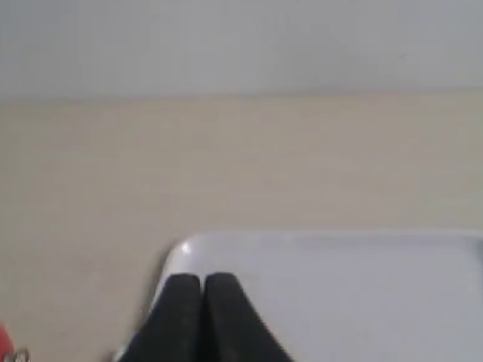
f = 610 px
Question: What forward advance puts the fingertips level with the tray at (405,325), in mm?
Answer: 250

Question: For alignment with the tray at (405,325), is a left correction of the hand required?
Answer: no

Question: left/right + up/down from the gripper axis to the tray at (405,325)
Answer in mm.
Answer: 143 to the right, then 187 down

